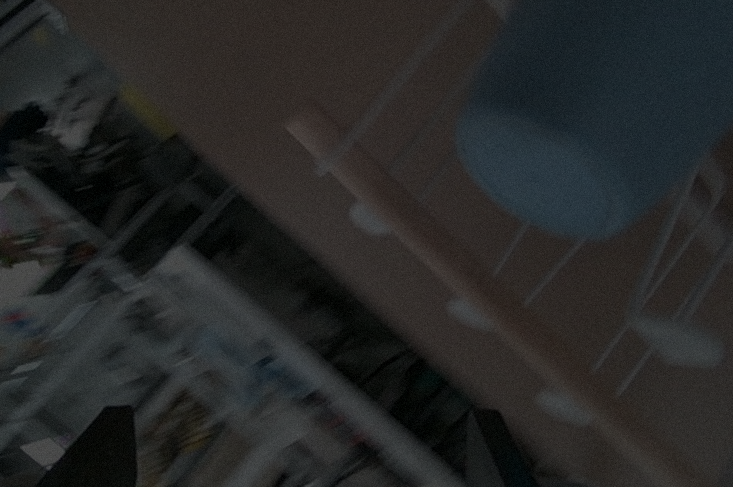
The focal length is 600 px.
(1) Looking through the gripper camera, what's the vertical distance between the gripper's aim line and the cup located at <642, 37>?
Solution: Up 10.6 centimetres.
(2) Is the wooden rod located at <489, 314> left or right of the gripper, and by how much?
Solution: Right 6.4 centimetres.
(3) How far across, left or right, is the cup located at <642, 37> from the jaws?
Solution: Right 8.0 centimetres.
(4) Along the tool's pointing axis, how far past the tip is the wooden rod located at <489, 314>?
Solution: 4.9 centimetres.
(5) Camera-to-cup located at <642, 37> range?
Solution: 13.6 centimetres.
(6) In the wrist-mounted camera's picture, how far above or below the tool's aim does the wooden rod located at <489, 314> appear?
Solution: Up 2.5 centimetres.
